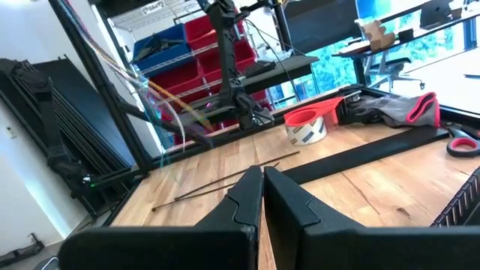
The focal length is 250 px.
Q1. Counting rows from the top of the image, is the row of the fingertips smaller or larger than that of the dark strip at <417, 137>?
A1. larger

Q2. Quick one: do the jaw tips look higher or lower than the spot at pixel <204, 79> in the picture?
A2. lower

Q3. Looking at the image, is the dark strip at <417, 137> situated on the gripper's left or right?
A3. right

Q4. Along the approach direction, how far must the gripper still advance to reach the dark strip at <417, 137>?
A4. 30.6 centimeters

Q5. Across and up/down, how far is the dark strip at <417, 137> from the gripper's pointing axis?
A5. right: 30.4 centimeters; down: 9.8 centimeters

